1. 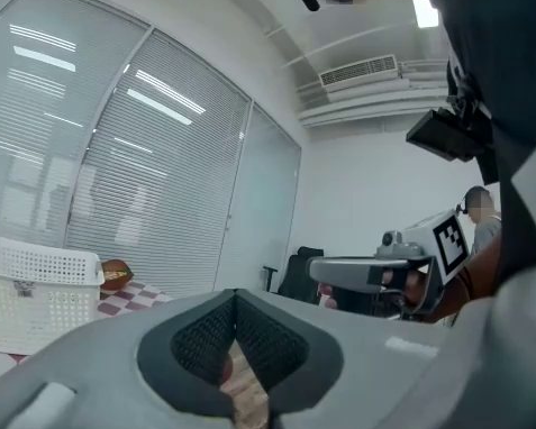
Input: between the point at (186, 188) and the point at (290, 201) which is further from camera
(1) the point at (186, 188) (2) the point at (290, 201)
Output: 2
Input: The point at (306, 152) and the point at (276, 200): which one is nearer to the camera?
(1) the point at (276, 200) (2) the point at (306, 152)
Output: 1
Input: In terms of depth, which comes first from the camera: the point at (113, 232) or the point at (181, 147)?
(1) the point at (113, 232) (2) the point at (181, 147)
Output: 1
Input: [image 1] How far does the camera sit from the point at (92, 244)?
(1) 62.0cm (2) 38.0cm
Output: 1
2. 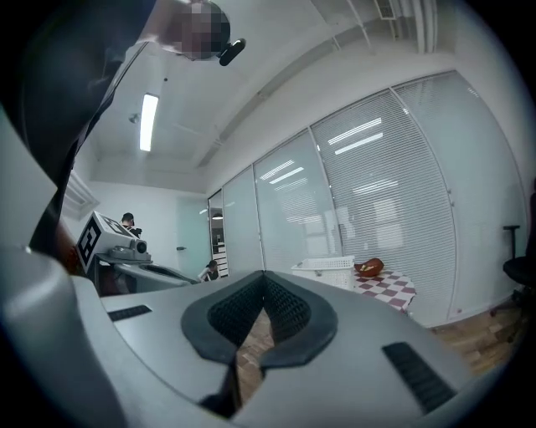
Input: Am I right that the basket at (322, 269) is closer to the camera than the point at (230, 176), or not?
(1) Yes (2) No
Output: 1
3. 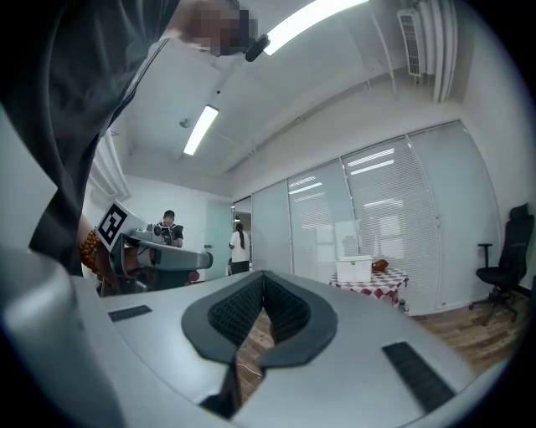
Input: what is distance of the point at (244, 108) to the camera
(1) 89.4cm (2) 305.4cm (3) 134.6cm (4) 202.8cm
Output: 4
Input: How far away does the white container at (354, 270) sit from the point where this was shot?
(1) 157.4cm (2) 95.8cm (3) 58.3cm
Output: 2
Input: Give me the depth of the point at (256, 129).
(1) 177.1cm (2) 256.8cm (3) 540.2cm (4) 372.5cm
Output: 2
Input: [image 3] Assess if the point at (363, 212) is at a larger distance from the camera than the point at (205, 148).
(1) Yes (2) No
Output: 2
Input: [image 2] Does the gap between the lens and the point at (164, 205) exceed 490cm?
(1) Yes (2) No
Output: 2
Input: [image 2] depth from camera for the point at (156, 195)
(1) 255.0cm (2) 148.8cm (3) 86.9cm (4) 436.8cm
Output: 1
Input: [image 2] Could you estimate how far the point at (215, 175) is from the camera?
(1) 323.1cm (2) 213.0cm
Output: 1
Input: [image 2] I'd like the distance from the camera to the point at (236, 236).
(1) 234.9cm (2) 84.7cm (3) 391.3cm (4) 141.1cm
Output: 1
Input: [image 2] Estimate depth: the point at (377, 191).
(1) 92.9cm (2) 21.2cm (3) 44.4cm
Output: 1
